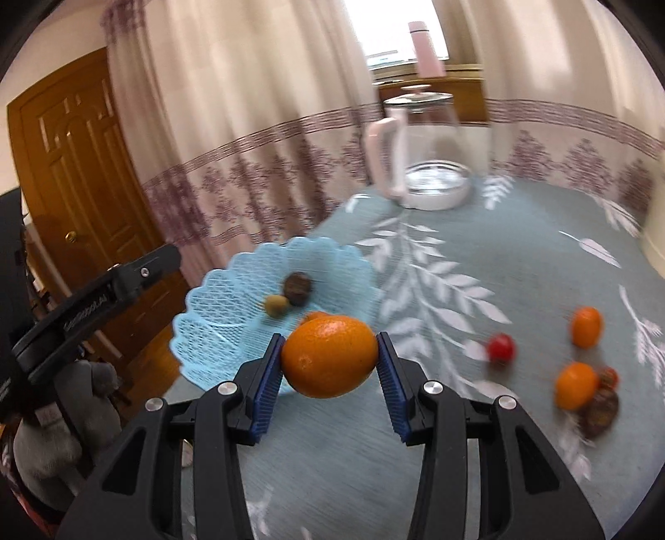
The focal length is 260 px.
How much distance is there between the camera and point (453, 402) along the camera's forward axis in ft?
0.220

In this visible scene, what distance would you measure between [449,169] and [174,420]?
1.695 feet

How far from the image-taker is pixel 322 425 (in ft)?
0.612

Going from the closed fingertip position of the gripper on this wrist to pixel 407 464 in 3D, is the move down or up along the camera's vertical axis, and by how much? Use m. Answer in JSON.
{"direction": "down", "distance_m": 0.105}

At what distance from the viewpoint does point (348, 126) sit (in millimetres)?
554

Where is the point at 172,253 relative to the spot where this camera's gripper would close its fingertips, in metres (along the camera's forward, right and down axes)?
(0.016, -0.105, -0.050)

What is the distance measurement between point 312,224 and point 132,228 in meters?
1.327

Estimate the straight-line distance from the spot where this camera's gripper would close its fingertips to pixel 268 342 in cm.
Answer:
15.7

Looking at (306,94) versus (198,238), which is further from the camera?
(198,238)

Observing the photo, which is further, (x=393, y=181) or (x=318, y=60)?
(x=318, y=60)

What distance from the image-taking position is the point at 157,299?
151.6cm

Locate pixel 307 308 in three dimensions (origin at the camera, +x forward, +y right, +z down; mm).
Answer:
(292, -26, 40)

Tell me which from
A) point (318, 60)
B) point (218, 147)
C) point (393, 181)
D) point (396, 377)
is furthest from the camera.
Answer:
point (218, 147)

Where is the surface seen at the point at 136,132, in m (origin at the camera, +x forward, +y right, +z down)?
(0.917, -1.041, -0.757)

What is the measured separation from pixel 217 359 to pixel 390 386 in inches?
8.38

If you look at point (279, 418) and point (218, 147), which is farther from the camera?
point (218, 147)

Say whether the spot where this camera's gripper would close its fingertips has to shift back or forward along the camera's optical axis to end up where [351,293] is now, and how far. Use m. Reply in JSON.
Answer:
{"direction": "forward", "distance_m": 0.138}

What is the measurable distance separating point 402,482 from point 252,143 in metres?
0.848

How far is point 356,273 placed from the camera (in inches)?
10.38

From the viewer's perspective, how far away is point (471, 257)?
28.5cm

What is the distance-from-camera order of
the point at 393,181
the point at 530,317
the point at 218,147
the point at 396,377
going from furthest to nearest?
1. the point at 218,147
2. the point at 393,181
3. the point at 530,317
4. the point at 396,377

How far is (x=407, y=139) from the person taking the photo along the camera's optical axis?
0.342m

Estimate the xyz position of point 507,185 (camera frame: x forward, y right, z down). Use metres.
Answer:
(0.386, 0.343, -0.170)

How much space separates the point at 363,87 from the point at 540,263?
54.3 centimetres

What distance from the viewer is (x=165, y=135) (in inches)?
39.84

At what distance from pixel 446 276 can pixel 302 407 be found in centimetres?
21.0

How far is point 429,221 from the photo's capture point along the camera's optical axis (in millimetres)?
370
